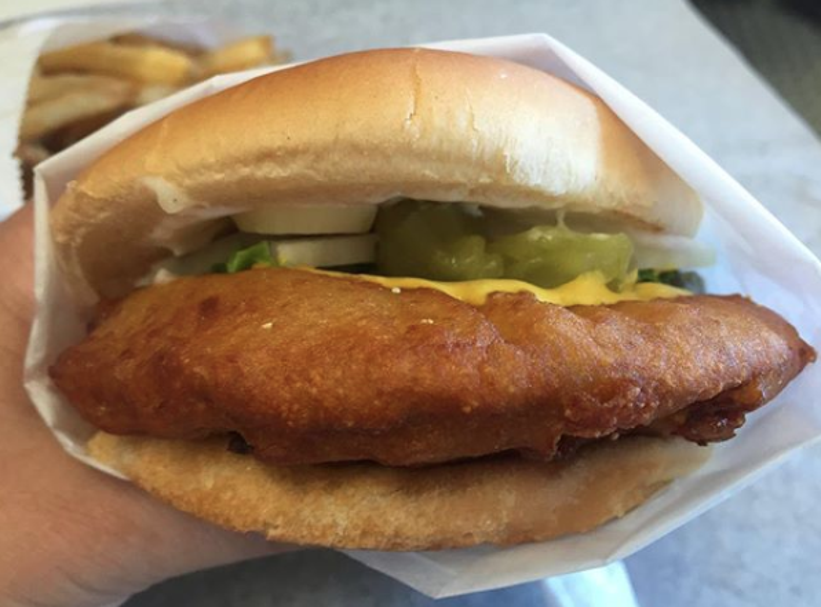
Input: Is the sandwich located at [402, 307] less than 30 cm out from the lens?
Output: yes
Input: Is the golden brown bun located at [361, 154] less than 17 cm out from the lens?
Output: no
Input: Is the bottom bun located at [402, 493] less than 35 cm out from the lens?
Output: yes
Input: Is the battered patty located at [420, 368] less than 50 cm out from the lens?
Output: yes
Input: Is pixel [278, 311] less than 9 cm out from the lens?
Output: no
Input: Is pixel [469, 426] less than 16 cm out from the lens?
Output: no
